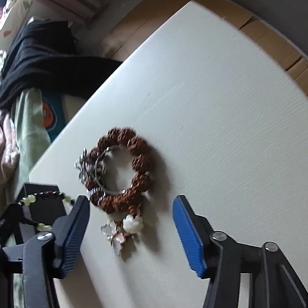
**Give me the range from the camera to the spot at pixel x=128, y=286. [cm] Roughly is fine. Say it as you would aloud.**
Seventeen centimetres

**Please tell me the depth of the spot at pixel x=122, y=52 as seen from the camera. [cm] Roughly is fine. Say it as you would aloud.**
Ninety centimetres

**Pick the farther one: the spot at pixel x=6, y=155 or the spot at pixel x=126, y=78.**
The spot at pixel x=6, y=155

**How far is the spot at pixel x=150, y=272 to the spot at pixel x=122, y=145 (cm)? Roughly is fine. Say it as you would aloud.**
Thirteen centimetres

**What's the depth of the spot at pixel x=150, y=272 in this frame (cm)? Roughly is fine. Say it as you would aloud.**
Sixteen centimetres

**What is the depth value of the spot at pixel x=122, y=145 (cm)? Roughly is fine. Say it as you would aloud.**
Eighteen centimetres

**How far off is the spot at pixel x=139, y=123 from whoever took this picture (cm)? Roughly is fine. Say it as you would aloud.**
Nineteen centimetres

